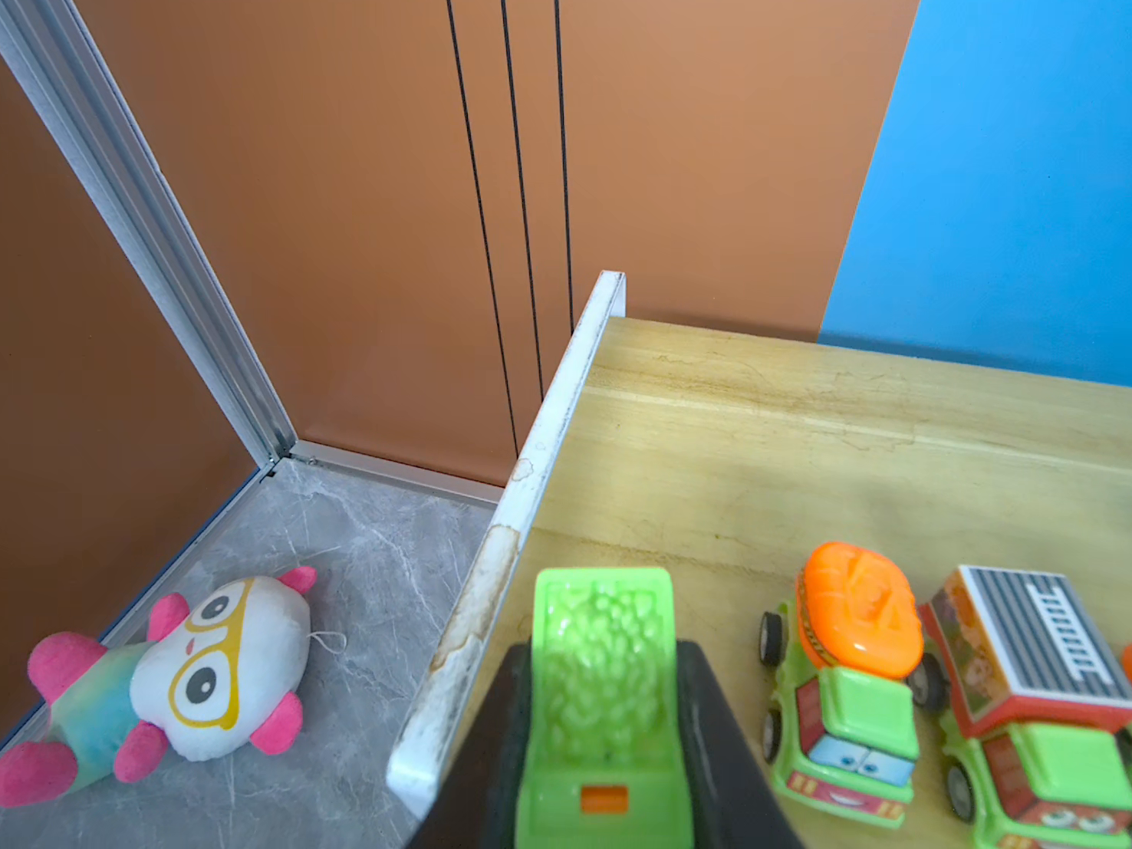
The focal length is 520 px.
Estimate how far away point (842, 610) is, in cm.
12.0
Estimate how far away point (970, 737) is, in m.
0.120
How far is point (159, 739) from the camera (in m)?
0.382
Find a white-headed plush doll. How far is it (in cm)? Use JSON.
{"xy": [195, 690], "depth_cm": 38.1}
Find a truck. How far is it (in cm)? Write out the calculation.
Position in the image: (839, 640)
Opposite edges: (775, 682), (906, 686)
Size in the image = sqrt((906 - 775)^2 + (686 - 682)^2) = 131 px
True size ≈ 3.0 cm
Depth = focal length * true size / size in the image = 520 * 3.0 / 131 = 11.9 cm
